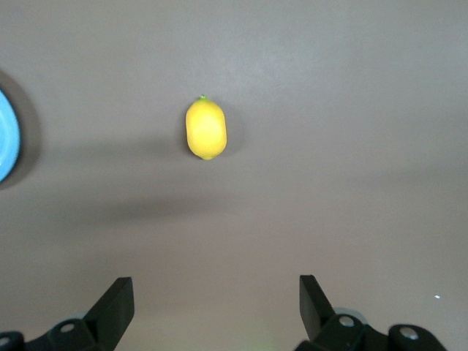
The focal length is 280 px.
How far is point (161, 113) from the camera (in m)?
0.433
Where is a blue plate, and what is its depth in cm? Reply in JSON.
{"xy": [10, 140], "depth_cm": 40.3}
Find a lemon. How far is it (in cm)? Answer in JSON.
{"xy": [205, 123], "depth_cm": 38.9}
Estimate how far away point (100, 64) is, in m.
0.406
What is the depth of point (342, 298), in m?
0.558
